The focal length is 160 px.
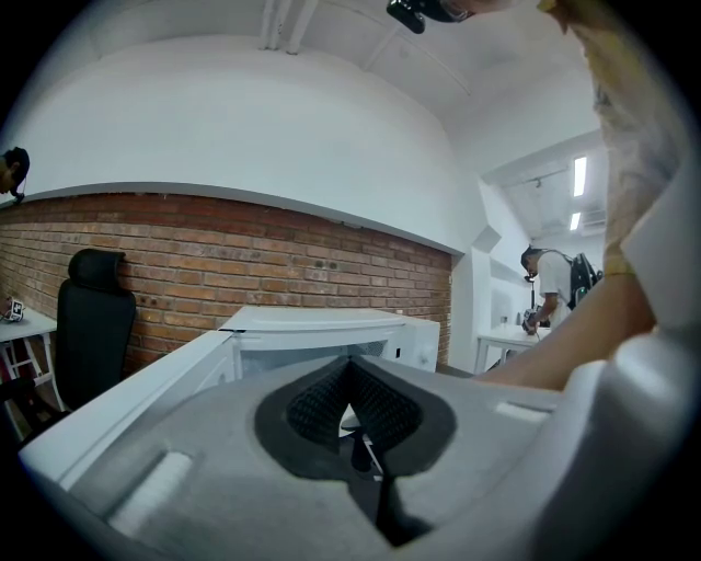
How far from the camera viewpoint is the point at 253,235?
656 mm

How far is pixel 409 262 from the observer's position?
3.503 ft

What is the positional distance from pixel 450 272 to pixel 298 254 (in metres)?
1.241

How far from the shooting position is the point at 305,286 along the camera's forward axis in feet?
2.467

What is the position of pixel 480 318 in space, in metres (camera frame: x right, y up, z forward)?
(1.078, -0.330, 1.158)

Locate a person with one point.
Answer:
(549,286)

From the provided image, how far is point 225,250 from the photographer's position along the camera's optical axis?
1.966ft

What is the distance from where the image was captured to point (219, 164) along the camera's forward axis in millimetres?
476

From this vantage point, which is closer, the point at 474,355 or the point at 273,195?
the point at 273,195

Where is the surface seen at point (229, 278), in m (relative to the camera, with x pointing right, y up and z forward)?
(-0.510, 0.000, 0.604)

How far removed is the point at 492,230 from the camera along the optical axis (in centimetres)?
108.8

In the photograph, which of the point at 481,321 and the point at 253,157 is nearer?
the point at 253,157

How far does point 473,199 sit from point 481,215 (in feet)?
0.533

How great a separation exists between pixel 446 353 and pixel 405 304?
69.3 centimetres

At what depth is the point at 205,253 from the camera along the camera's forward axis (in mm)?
559

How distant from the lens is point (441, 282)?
123.2 cm

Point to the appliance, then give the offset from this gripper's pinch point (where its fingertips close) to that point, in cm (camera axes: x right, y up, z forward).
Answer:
[318,327], offset (-6.5, -3.0, 16.8)

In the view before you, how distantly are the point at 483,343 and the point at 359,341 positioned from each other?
4.421 ft

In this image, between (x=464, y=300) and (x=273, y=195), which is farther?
(x=464, y=300)
